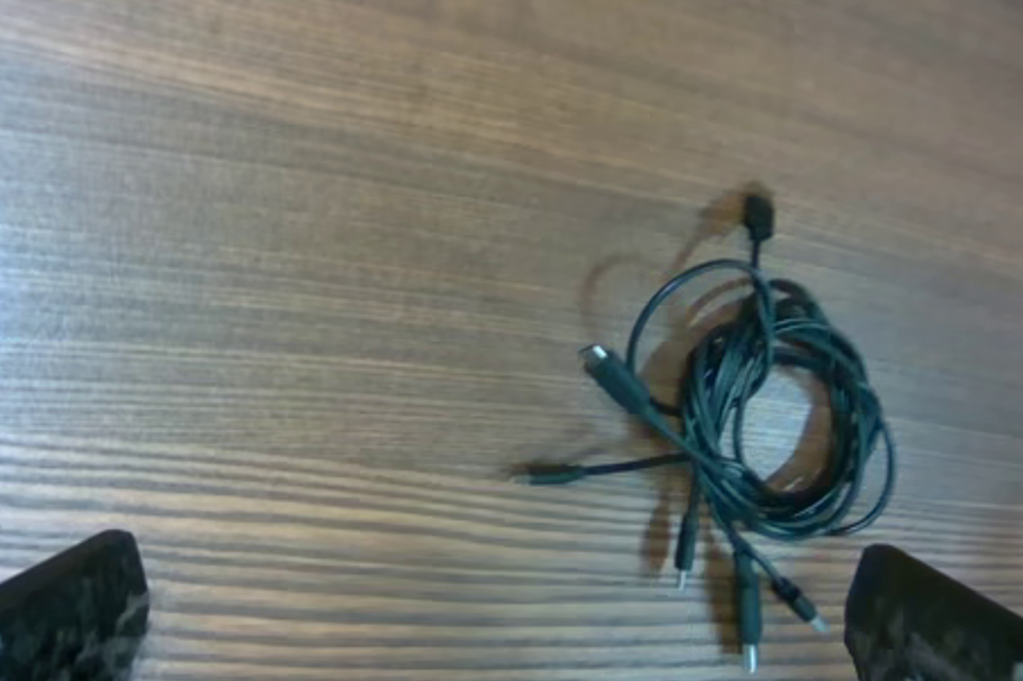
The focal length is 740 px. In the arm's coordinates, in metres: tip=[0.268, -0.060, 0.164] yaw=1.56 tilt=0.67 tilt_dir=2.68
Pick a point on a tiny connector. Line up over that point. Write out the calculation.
Tiny connector: pixel (607, 369)
Going straight down, the gripper lands at: (341, 471)
Error right in the picture: about 0.082 m
Error up in the picture: about 0.036 m
Picture right, in the arm's axes = (cos(yaw), sin(yaw)) = (cos(1.56), sin(1.56)) = (0.011, 1.000)
Picture up, in the arm's axes = (-sin(yaw), cos(yaw)) = (-1.000, 0.011)
Move = error right * picture right + error up * picture up = 0.082 * (0.011, 1.000) + 0.036 * (-1.000, 0.011) = (-0.035, 0.082) m
Target = tip + move = (0.268, -0.060) + (-0.035, 0.082) = (0.233, 0.022) m
Length of the move = sqrt((-0.035)^2 + 0.082^2) = 0.089 m
Already lined up (within 0.02 m)? 0.089 >= 0.02, so no
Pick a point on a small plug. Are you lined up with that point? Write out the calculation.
Small plug: pixel (748, 584)
Going straight down, the gripper lands at: (341, 471)
Error right in the picture: about 0.166 m
Error up in the picture: about -0.048 m
Picture right, in the arm's axes = (cos(yaw), sin(yaw)) = (cos(1.56), sin(1.56)) = (0.011, 1.000)
Picture up, in the arm's axes = (-sin(yaw), cos(yaw)) = (-1.000, 0.011)
Move = error right * picture right + error up * picture up = 0.166 * (0.011, 1.000) + (-0.048) * (-1.000, 0.011) = (0.050, 0.165) m
Target = tip + move = (0.268, -0.060) + (0.050, 0.165) = (0.318, 0.105) m
Length of the move = sqrt(0.050^2 + 0.165^2) = 0.172 m
Lined up (within 0.02 m)? 0.172 >= 0.02, so no
